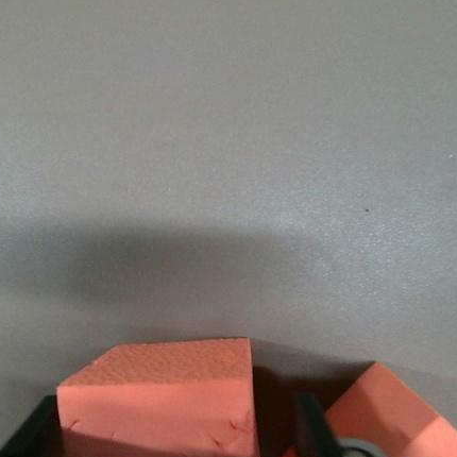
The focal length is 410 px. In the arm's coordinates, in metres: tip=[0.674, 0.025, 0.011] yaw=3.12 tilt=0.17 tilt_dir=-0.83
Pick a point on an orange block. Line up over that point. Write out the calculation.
Orange block: pixel (156, 417)
Spot straight below the gripper: (179, 403)
Offset right in the image: about 0.002 m
Offset up in the image: about 0.011 m (measured parallel to the ground, though from here the point appears below the landing spot)
Image right, in the arm's axes = (cos(yaw), sin(yaw)) = (cos(3.12), sin(3.12)) = (-1.000, 0.022)
Image up, in the arm's axes = (-sin(yaw), cos(yaw)) = (-0.022, -1.000)
Move = offset right * image right + offset up * image up = 0.002 * (-1.000, 0.022) + 0.011 * (-0.022, -1.000) = (-0.002, -0.011) m
Target = tip + move = (0.674, 0.025) + (-0.002, -0.011) = (0.672, 0.014) m
Length of the move = sqrt((-0.002)^2 + (-0.011)^2) = 0.011 m
Lined up to begin with (within 0.02 m)? 0.011 < 0.02, so yes
